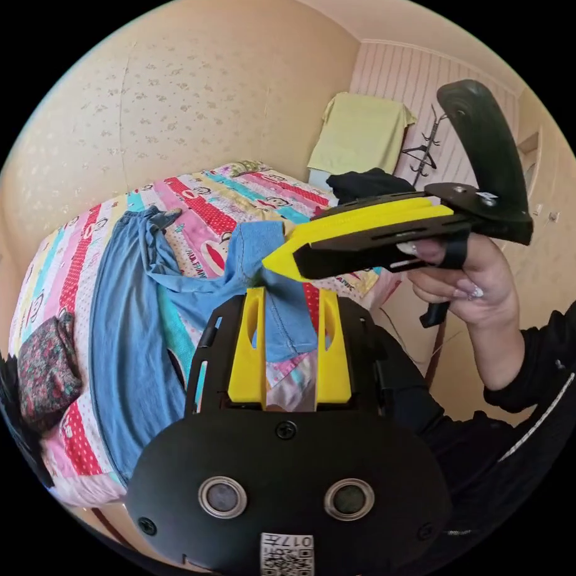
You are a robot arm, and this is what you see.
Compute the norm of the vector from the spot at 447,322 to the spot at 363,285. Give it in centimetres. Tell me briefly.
About 120.8 centimetres, straight-line.

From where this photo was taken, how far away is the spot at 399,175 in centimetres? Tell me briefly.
About 141.6 centimetres.

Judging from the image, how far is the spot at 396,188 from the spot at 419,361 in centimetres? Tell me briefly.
It's about 107.0 centimetres.

